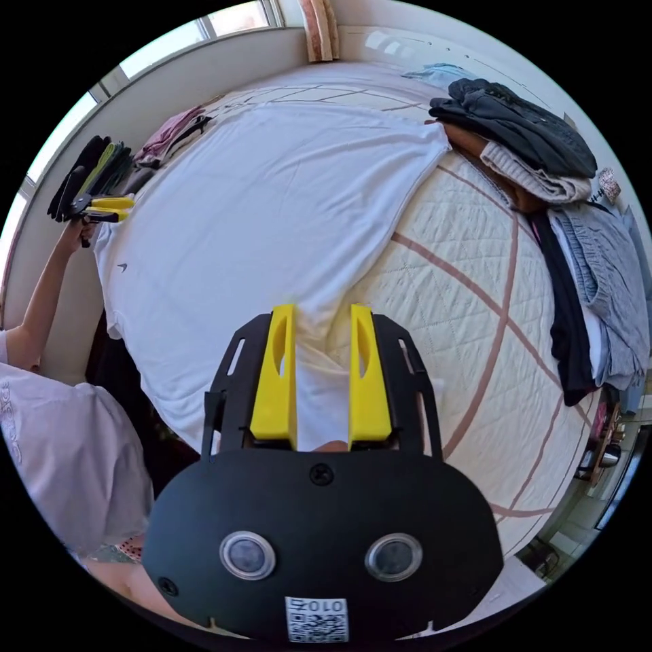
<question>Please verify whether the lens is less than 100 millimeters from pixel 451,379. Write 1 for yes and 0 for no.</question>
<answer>0</answer>
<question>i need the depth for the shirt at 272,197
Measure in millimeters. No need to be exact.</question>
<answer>194 millimeters</answer>
